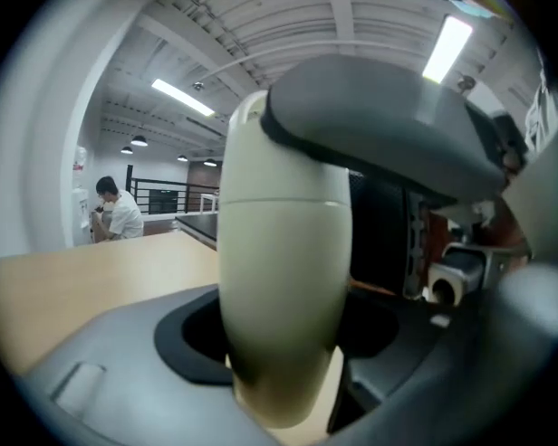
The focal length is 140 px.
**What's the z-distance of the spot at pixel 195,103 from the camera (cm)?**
146.5 cm from the camera.

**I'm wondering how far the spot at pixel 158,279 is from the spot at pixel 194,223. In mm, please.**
About 654 mm.

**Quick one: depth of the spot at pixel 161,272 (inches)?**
Depth: 14.3 in.

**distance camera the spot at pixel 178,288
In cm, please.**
It's about 33.5 cm away.

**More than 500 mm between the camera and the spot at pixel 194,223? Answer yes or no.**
Yes.

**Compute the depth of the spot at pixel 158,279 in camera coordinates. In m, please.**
I'd estimate 0.329 m.

